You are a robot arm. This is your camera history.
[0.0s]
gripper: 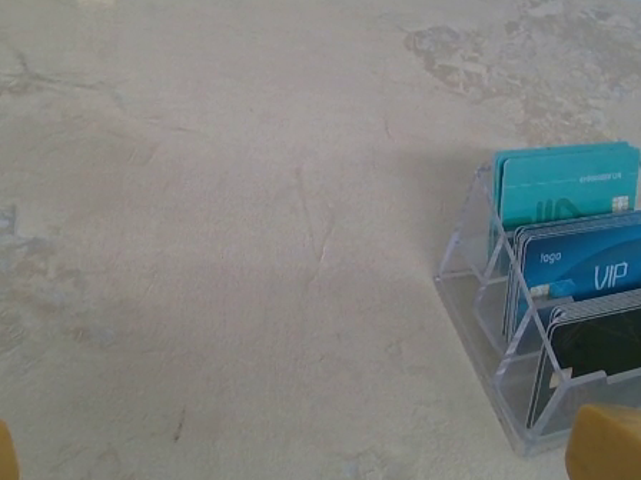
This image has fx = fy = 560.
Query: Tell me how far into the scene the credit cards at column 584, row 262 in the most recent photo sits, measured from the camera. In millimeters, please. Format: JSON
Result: {"answer_mm": 266}
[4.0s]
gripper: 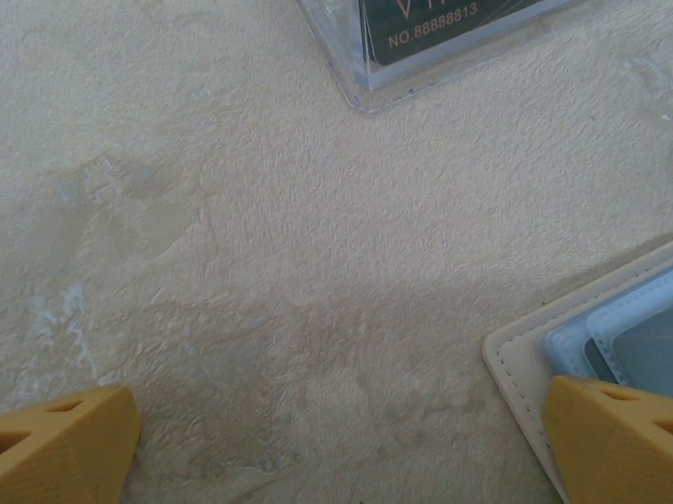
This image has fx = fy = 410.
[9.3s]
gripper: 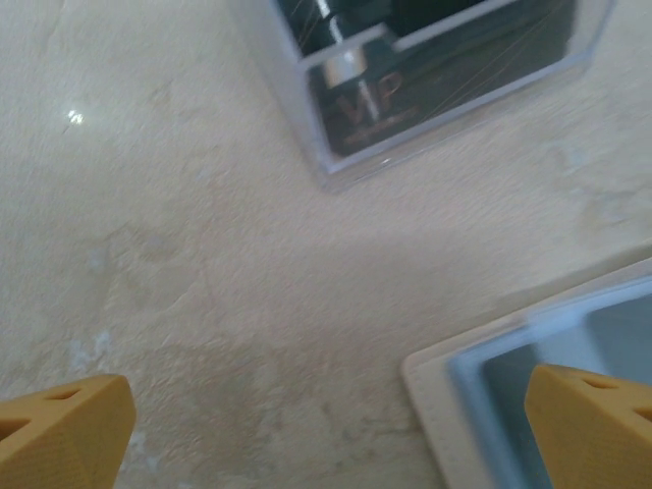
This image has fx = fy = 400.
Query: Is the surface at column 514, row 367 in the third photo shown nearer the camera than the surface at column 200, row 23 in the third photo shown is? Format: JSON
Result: {"answer": true}
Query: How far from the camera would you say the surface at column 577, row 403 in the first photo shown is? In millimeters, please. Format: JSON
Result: {"answer_mm": 249}
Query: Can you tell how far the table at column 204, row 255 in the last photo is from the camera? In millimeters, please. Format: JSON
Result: {"answer_mm": 133}
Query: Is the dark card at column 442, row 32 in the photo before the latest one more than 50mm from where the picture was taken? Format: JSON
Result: {"answer": true}
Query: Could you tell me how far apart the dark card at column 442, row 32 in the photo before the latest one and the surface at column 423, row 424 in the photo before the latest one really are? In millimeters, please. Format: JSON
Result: {"answer_mm": 98}
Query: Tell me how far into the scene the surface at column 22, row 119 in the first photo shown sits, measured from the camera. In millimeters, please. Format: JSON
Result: {"answer_mm": 291}
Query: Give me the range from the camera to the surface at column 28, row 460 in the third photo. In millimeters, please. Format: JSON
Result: {"answer_mm": 64}
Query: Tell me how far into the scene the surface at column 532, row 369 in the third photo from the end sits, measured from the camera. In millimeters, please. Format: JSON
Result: {"answer_mm": 260}
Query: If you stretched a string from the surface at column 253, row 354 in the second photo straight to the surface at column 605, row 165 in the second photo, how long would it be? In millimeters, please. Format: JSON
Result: {"answer_mm": 105}
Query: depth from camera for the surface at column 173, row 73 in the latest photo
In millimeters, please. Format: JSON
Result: {"answer_mm": 147}
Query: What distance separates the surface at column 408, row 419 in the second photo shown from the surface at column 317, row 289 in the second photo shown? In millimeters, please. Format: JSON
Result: {"answer_mm": 38}
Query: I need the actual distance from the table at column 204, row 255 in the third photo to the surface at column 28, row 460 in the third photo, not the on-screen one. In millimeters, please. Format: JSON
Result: {"answer_mm": 76}
